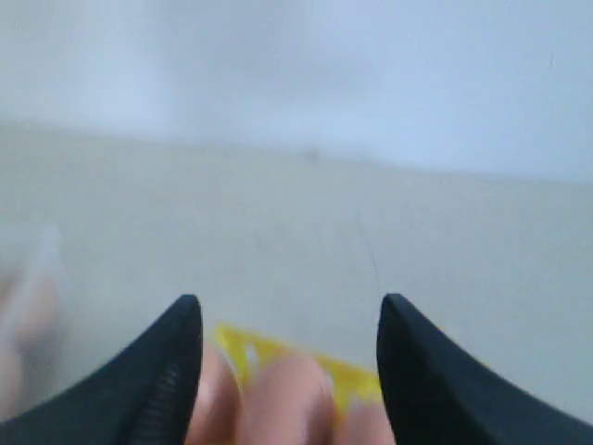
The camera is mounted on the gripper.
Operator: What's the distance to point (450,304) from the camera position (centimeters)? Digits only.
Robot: 32.2
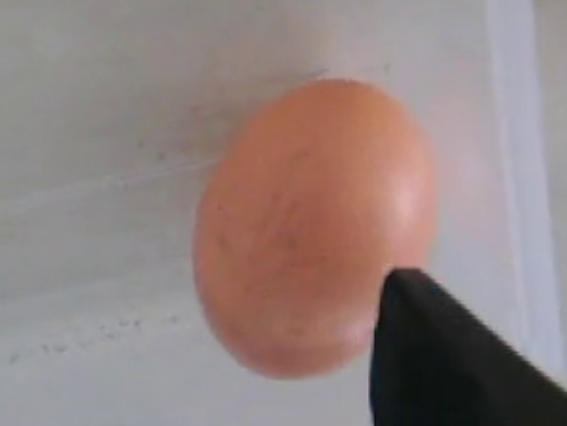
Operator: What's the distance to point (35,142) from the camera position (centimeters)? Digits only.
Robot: 19.1
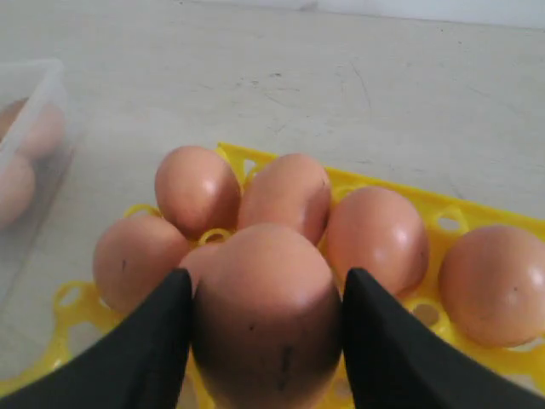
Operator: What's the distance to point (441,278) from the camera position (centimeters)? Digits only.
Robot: 16.5
